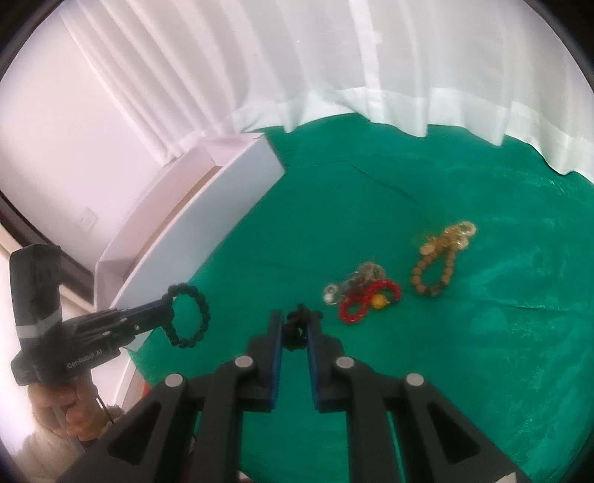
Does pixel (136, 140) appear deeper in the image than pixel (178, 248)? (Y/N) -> Y
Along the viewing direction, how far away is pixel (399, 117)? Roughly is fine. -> roughly 370 mm
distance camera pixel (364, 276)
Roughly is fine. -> roughly 254 mm
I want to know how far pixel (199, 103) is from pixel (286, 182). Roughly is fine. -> roughly 495 mm
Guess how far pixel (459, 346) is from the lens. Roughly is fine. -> roughly 174 mm
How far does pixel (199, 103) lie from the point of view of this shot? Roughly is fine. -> roughly 590 mm
